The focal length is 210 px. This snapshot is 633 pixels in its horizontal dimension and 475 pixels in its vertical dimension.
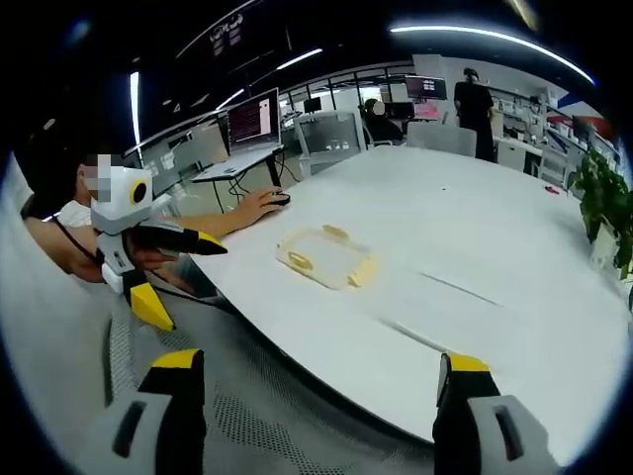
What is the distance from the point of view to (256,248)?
453 millimetres

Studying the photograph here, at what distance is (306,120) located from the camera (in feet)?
4.099

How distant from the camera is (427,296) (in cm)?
26.9

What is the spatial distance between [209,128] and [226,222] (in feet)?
17.390

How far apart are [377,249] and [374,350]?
0.645 feet

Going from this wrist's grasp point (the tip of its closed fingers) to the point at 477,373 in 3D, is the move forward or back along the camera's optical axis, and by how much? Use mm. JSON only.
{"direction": "back", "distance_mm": 69}

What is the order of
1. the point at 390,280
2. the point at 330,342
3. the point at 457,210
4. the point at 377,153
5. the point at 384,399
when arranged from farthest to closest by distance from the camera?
the point at 377,153, the point at 457,210, the point at 390,280, the point at 330,342, the point at 384,399

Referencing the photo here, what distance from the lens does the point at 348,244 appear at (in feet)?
1.307

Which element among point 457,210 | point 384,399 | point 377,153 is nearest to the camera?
point 384,399

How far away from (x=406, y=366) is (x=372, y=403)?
58 mm

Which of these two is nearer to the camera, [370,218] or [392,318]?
[392,318]

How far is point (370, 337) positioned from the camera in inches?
9.45

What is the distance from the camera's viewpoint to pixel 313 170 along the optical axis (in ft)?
5.000

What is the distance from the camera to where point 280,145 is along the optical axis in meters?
0.710

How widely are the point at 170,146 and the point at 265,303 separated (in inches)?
218.64

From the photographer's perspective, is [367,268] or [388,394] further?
[367,268]

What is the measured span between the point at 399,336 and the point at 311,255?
0.222 meters

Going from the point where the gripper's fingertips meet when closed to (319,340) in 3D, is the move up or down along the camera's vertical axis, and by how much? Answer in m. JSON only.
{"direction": "down", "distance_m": 0.062}

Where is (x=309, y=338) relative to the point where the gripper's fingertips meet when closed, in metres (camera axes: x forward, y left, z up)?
(0.129, 0.023, -0.061)

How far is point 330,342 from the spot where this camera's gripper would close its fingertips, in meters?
0.134

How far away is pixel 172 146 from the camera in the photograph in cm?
372.7

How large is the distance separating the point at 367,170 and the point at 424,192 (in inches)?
11.22

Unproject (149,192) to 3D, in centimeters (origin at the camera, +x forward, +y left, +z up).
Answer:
(17.4, 19.2, 6.6)

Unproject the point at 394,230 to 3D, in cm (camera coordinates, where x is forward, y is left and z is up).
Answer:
(41.1, -15.8, 4.2)

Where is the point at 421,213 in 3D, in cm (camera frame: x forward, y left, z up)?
(44.4, -24.6, 8.7)

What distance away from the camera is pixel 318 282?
33.6 cm

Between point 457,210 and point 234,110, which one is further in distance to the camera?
point 234,110
